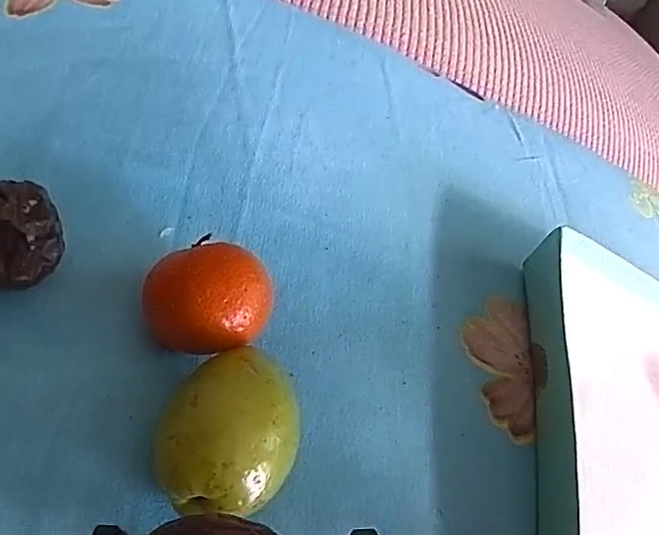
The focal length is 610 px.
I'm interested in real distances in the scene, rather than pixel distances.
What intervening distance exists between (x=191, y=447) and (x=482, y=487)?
116mm

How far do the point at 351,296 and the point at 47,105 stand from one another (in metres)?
0.14

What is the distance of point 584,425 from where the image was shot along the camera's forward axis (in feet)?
0.81

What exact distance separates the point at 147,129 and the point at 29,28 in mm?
89

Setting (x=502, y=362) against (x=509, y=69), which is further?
(x=509, y=69)

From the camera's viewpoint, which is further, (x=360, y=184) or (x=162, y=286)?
(x=360, y=184)

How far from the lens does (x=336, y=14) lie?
41.7 cm

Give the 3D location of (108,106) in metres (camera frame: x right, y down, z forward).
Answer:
(-0.089, -0.070, 0.238)

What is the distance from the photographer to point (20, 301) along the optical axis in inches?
6.80

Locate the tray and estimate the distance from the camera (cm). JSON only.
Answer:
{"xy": [557, 428], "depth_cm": 21.4}

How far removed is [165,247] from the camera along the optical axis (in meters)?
0.21

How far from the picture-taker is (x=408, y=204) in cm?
28.2

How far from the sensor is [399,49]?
425 millimetres

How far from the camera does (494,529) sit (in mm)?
197

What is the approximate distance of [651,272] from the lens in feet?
1.18

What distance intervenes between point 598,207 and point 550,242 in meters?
0.13

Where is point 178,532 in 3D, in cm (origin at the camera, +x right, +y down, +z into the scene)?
(-2.7, 4.8, 10.1)

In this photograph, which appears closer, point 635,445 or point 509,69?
point 635,445
